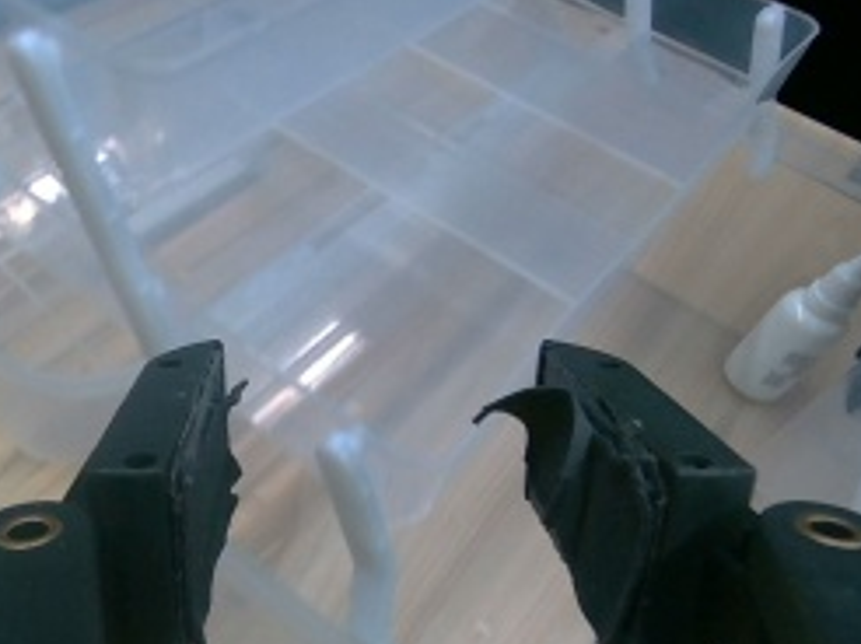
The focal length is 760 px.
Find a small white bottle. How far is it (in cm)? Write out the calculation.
Position in the image: (799, 323)
Opposite edges: (779, 297), (831, 344)
Size in the image = √((831 - 779)² + (344 - 297)²) = 70 px
Physical size ≈ 3.0 cm
Depth = focal length × physical size / size in the image = 760 × 3.0 / 70 = 32.6 cm
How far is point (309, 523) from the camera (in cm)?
30.6
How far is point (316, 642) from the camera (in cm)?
18.3
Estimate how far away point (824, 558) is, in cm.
7.0
